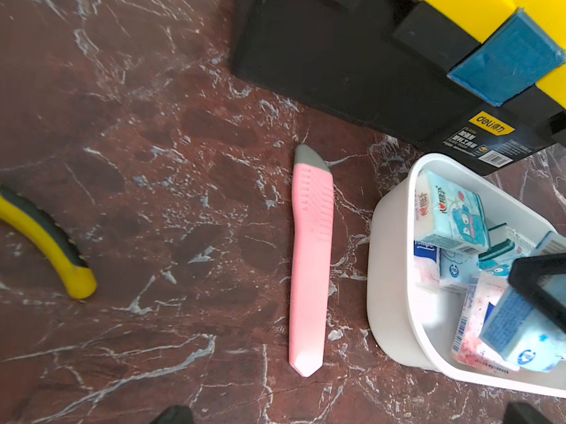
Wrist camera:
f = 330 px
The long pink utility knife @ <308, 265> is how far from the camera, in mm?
It's roughly 232 mm from the lens.

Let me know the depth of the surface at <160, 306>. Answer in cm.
The camera is 19.9 cm from the surface at <160, 306>.

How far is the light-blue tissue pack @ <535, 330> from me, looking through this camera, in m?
Close to 0.180 m.

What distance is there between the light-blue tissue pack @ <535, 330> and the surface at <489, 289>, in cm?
Approximately 6.8 cm.

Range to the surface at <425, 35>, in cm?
The camera is 20.0 cm from the surface at <425, 35>.

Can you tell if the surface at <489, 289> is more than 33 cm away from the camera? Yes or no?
no

